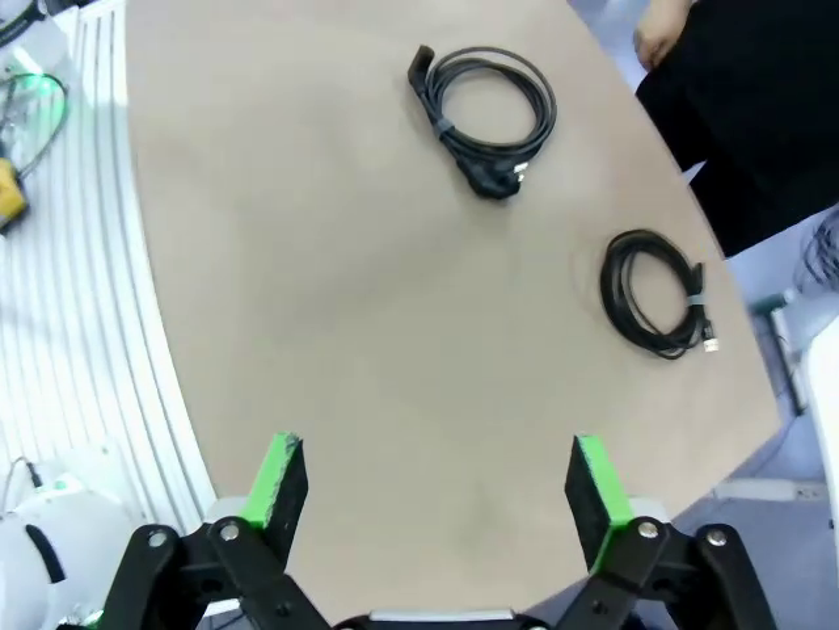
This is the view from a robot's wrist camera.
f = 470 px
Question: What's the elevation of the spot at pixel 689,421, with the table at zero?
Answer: 0.0 inches

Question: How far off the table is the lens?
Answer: 15.9 inches

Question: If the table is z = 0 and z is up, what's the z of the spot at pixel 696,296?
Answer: 0.7 inches

